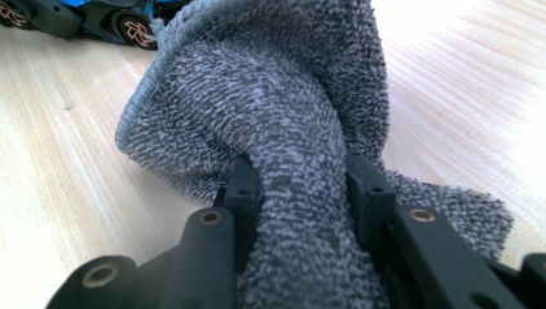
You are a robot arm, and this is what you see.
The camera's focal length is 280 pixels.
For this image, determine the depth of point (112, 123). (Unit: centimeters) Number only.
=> 14.0
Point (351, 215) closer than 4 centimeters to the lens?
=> No.
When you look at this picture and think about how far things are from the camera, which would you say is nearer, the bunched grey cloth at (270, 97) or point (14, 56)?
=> bunched grey cloth at (270, 97)
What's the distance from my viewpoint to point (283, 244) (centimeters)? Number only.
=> 6.7
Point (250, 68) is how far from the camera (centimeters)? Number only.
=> 8.8
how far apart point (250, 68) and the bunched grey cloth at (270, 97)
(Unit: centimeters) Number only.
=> 1.2
